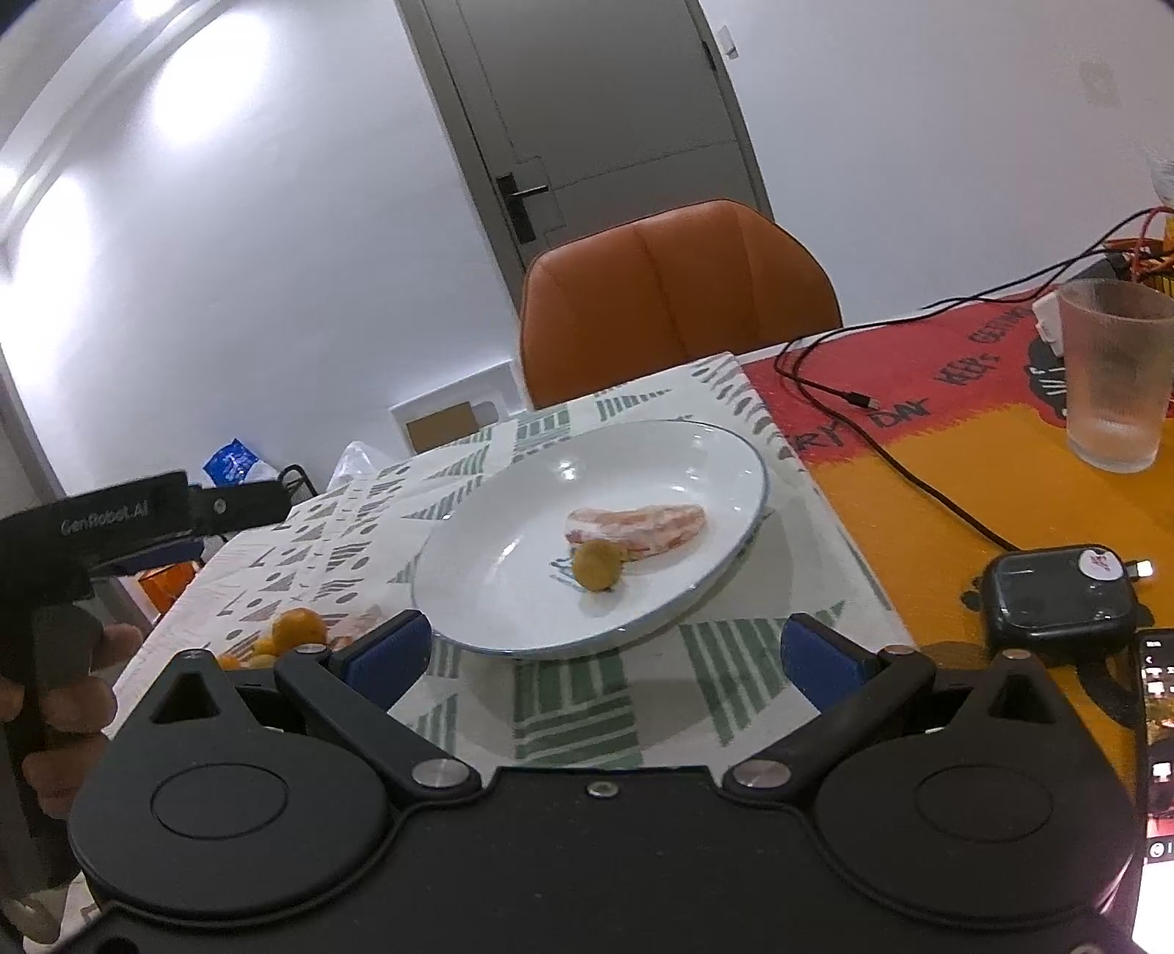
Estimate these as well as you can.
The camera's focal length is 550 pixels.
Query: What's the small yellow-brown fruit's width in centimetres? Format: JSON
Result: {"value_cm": 2.8}
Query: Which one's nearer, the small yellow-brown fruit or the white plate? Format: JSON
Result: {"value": "small yellow-brown fruit"}
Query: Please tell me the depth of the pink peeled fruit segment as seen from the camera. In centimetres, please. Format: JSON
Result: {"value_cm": 29.8}
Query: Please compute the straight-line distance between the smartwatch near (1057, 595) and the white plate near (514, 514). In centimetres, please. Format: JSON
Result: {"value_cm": 31.8}
